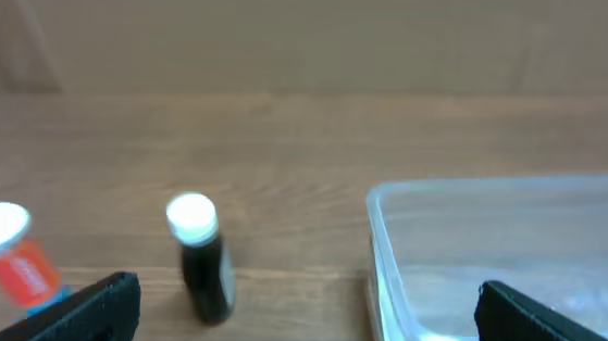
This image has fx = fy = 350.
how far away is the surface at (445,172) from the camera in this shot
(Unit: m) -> 0.455 meters
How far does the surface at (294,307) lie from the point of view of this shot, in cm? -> 30.5 centimeters
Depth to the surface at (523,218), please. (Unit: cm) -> 31.9 centimeters
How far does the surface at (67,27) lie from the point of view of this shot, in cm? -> 56.8 centimeters
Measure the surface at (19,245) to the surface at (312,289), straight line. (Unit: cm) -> 21.7 centimeters
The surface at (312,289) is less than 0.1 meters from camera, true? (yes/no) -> no
